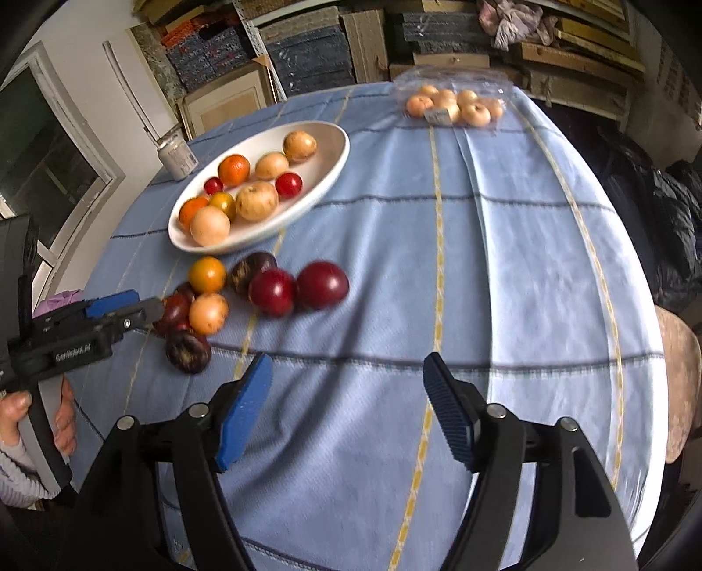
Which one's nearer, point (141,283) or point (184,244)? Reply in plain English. Between point (141,283) and point (184,244), the one more in the foreground is point (184,244).
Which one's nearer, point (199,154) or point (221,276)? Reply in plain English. Between point (199,154) and point (221,276), the one more in the foreground is point (221,276).
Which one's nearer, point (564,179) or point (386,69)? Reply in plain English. Between point (564,179) and point (386,69), the one more in the foreground is point (564,179).
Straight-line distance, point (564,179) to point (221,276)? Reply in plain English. From point (564,179) to point (221,276) it is 38.8 cm.
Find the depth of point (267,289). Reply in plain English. From the viewpoint of this photo, point (267,289) is 19.5 cm away.
